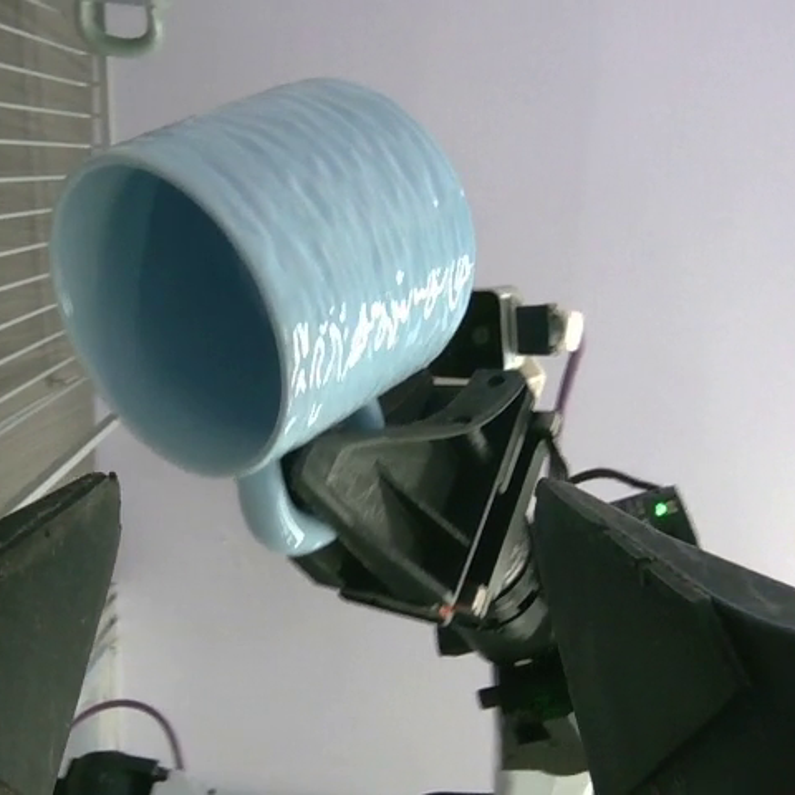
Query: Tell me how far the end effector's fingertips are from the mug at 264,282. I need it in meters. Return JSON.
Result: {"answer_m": 0.048}
